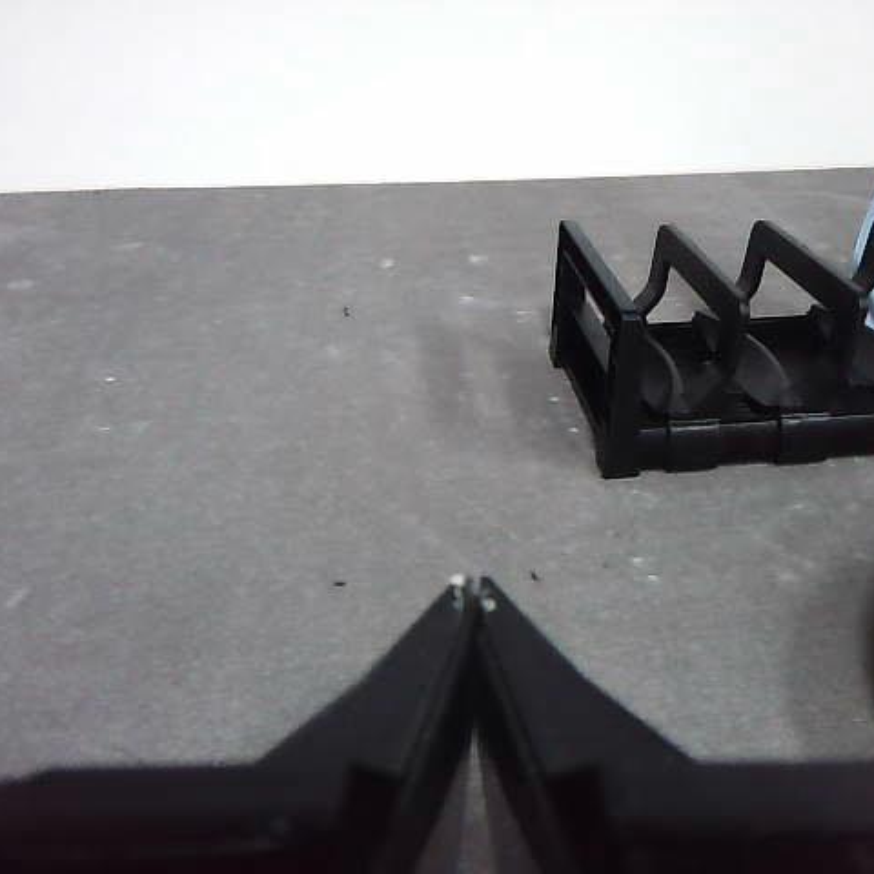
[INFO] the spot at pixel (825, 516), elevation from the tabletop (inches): 0.0
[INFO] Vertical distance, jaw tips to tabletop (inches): 4.6
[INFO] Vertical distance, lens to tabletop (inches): 8.4
